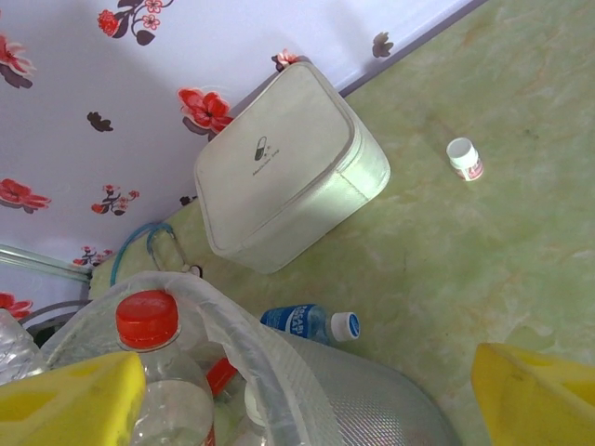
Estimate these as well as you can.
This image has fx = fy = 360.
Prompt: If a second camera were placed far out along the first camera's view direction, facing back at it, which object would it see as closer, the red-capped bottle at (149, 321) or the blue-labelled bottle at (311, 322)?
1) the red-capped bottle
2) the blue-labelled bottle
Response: 2

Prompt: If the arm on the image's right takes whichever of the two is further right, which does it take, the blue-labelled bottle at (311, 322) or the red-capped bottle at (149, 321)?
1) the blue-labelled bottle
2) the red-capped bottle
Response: 1

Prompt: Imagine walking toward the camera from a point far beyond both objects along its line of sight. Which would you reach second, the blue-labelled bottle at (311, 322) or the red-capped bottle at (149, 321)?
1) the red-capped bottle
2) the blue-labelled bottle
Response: 1

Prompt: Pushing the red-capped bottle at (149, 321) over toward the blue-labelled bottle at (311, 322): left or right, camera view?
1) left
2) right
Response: 2

